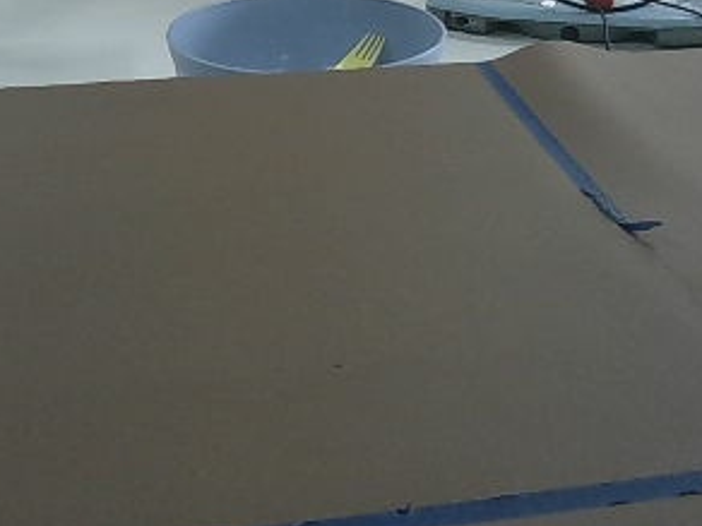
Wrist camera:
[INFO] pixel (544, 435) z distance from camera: 0.374 m
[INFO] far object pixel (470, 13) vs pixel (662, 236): pixel (470, 13)
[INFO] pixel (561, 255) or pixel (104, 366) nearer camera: pixel (104, 366)
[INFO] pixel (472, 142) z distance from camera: 0.588 m
